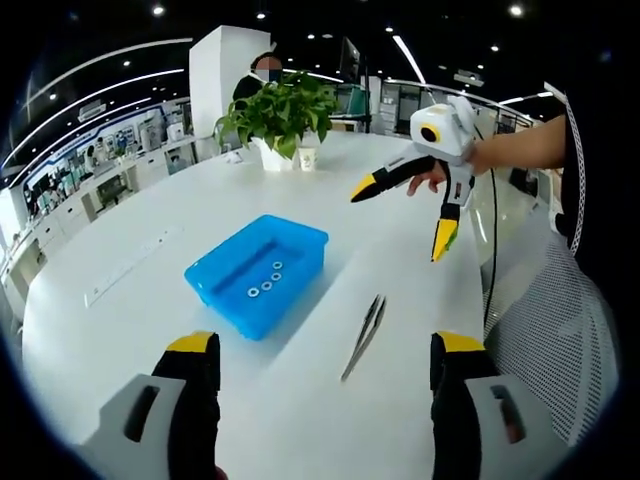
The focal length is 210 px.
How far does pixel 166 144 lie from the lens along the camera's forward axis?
98.65 inches

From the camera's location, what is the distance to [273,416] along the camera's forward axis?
14.2cm

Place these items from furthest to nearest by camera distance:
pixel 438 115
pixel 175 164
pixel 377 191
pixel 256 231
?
1. pixel 175 164
2. pixel 256 231
3. pixel 377 191
4. pixel 438 115

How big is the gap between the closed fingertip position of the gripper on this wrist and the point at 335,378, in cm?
10.0

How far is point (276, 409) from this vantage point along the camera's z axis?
0.487 feet

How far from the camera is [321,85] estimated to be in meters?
0.530

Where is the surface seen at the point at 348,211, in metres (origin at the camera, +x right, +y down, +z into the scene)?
(0.053, -0.064, 0.450)

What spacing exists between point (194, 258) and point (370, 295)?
11.66 inches

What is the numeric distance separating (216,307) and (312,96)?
0.602 metres

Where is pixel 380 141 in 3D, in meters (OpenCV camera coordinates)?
(0.375, -0.659, 1.251)

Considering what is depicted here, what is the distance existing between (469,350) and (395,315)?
171mm

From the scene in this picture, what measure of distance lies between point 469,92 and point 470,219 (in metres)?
6.194

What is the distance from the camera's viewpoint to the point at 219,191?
559 mm

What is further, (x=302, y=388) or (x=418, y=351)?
(x=418, y=351)

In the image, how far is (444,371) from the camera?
65 mm

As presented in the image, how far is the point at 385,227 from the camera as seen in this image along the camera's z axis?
0.399 metres

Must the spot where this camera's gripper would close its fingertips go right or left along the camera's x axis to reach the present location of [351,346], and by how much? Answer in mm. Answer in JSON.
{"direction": "right", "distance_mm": 27}

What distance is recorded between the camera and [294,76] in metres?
0.502

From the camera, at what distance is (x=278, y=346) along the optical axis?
0.207m

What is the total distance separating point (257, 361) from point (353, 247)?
9.07 inches

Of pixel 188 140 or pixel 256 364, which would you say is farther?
pixel 188 140

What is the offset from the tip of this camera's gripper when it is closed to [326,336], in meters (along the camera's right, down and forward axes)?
(0.000, 0.048, 0.103)

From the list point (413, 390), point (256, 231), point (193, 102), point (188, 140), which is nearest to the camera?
point (413, 390)

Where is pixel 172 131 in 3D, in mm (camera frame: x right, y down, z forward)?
(-2498, -1812, 2469)

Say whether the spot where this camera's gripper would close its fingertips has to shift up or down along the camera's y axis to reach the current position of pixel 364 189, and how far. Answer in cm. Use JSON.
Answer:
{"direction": "up", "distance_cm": 13.3}

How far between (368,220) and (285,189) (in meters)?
0.253

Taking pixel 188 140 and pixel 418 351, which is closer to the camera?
pixel 418 351
